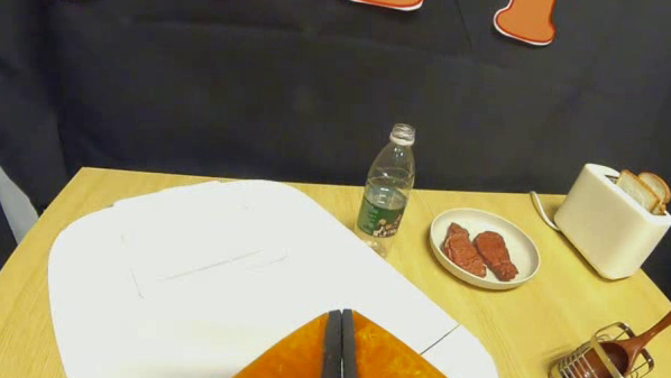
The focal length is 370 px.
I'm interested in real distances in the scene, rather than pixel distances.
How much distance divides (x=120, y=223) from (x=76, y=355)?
0.387ft

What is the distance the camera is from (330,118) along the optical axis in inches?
25.91

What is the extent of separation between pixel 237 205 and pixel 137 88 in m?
0.51

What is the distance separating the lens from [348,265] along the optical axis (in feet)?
0.77

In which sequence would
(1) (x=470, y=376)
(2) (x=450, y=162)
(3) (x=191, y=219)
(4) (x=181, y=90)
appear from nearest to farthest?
1. (1) (x=470, y=376)
2. (3) (x=191, y=219)
3. (4) (x=181, y=90)
4. (2) (x=450, y=162)

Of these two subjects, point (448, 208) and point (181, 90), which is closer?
point (181, 90)

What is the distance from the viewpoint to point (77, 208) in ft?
1.71

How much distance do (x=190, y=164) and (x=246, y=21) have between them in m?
0.35

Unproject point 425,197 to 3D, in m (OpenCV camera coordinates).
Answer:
(0.182, 0.022, 0.707)

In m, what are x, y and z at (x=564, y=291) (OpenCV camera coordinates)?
(0.374, 0.195, 0.480)

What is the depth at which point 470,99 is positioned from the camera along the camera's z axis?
65.4 centimetres

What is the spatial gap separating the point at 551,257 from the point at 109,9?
0.96m

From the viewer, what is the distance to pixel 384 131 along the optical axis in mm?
684

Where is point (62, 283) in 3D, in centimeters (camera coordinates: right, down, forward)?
(-16.4, 6.7, 16.4)

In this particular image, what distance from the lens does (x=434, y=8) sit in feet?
1.75

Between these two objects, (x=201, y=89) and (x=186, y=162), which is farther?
(x=186, y=162)

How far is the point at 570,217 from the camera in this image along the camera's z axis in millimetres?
611

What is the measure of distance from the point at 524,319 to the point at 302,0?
2.133ft

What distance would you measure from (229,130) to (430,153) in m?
0.41

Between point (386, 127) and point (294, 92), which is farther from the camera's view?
point (386, 127)

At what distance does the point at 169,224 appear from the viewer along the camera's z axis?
0.773 feet

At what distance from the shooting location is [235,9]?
509 mm

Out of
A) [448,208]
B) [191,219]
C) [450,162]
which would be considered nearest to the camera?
[191,219]
